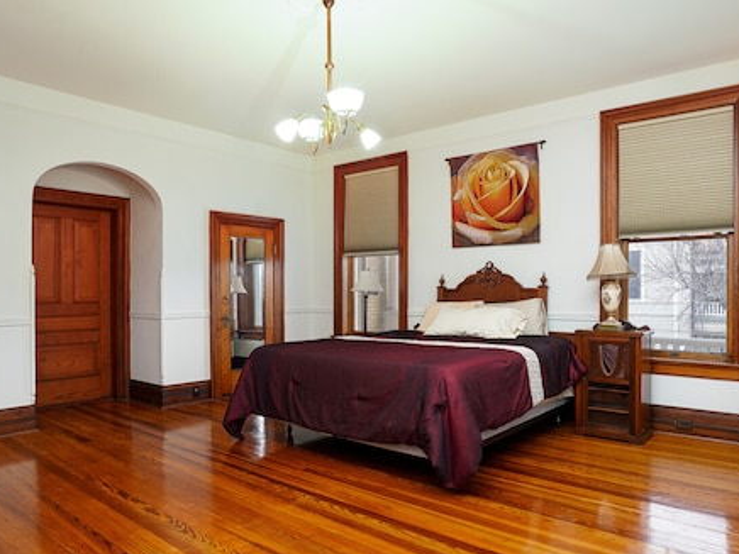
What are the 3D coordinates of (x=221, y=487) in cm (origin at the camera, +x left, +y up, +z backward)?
(84, -119, -310)

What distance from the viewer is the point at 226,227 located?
19.7 feet

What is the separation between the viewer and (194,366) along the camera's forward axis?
5692 mm

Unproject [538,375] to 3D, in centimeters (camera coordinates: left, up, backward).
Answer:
(-118, -69, -378)

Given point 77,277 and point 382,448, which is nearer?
point 382,448

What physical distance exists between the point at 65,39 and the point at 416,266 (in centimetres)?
363

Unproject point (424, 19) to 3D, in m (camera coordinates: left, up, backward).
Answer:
(-0.35, 1.60, -3.47)

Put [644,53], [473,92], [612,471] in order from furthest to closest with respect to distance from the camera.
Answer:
[473,92] > [644,53] > [612,471]

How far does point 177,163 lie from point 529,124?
346 centimetres

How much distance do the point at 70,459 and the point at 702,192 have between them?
497cm

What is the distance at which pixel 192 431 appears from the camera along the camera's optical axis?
14.5 ft

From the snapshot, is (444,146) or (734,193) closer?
(734,193)

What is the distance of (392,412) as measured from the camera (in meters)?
3.18

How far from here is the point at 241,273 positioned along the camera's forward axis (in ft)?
20.2

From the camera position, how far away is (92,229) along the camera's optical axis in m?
5.80

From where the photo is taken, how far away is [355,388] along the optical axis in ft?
11.1

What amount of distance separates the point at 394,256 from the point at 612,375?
307 centimetres

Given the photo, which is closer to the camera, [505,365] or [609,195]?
[505,365]

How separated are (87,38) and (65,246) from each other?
98.3 inches

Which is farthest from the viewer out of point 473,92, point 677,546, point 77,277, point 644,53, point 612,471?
point 77,277

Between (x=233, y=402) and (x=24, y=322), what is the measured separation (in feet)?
6.38

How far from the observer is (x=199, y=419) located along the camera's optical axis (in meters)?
4.85

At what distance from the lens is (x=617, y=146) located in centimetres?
463
